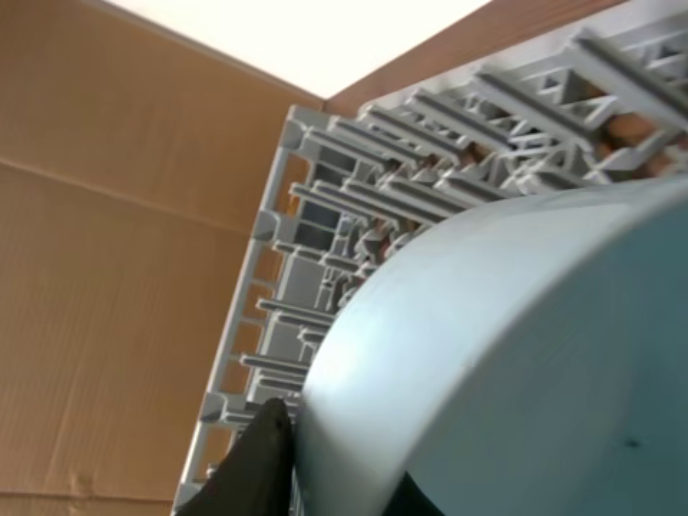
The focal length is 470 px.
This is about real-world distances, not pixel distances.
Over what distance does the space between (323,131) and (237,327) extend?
20.7 cm

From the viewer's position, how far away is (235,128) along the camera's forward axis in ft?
2.025

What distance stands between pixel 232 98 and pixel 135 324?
1.057ft

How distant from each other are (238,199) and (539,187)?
0.448 metres

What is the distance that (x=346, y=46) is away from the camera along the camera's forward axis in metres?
0.523

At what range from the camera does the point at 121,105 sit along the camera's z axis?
21.67 inches

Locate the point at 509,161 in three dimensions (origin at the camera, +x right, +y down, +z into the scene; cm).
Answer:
(10.4, -6.1, 30.0)

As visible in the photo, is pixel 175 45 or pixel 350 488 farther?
pixel 175 45

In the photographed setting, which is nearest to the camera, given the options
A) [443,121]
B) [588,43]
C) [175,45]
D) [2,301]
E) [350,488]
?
[350,488]

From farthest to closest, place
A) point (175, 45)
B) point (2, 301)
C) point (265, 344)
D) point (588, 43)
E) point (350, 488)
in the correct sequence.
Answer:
point (175, 45) > point (2, 301) > point (265, 344) > point (588, 43) > point (350, 488)

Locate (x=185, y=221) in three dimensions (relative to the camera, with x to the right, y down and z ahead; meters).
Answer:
(-0.207, -0.048, 0.594)

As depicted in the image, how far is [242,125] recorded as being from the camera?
621 mm

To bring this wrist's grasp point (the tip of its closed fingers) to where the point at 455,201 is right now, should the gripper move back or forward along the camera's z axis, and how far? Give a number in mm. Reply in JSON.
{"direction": "forward", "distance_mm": 203}

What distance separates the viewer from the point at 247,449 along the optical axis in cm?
6.9

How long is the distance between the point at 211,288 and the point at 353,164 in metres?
0.276

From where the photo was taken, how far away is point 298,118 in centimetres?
46.3

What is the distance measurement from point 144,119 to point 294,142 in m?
0.227

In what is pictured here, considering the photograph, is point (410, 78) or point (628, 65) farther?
point (410, 78)

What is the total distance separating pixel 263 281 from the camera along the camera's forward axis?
466 millimetres

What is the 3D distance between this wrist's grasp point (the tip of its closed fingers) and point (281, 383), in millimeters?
382

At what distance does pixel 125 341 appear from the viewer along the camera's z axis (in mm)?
568

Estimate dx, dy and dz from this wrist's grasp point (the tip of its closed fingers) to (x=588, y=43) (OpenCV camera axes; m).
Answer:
(0.098, -0.114, 0.084)

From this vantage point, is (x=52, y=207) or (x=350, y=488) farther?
(x=52, y=207)

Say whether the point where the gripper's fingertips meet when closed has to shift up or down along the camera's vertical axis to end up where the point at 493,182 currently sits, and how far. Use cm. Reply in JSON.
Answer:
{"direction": "up", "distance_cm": 8.3}

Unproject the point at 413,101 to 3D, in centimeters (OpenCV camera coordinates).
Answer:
(4.0, -9.1, 27.2)

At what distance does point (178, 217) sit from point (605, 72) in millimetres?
513

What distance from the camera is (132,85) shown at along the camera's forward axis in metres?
0.555
